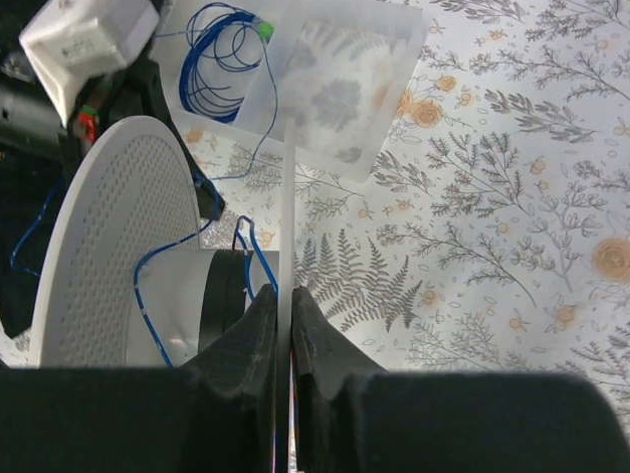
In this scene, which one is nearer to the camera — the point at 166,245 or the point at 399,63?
the point at 166,245

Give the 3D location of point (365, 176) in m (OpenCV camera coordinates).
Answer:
(0.053, -0.064, 0.470)

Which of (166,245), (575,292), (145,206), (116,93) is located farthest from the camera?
(575,292)

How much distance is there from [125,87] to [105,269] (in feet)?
0.482

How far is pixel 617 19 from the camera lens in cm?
43.8

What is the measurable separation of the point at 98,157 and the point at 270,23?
0.455 metres

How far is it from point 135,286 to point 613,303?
40.5 cm

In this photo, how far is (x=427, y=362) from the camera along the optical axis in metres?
0.421

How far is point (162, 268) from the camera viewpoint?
17.5 centimetres

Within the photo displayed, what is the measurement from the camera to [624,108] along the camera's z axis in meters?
0.421

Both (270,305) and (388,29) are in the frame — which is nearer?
(270,305)

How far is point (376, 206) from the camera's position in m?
0.462

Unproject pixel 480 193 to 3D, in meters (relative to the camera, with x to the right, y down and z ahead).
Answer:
(0.163, -0.042, 0.439)

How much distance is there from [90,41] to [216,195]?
15.1 cm

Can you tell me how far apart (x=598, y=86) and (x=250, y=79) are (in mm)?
364

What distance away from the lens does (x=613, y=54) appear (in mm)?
432

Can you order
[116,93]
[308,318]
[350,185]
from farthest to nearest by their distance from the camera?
[350,185]
[116,93]
[308,318]

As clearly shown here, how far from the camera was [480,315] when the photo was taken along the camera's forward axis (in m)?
0.418

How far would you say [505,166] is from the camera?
0.438 m

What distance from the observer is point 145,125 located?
0.168 meters

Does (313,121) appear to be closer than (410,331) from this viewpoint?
No

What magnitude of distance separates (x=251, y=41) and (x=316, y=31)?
80mm

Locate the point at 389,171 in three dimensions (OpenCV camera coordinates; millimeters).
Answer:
(77, -68, 465)
